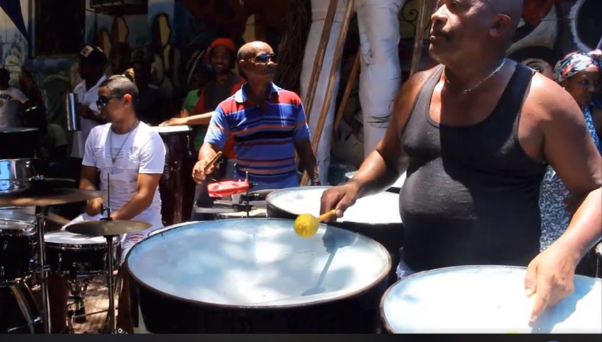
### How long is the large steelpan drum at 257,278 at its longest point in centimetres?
67 centimeters.

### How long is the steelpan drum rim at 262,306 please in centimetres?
59 centimeters.

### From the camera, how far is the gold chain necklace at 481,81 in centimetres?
213 centimeters.

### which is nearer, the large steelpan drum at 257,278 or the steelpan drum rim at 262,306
The steelpan drum rim.

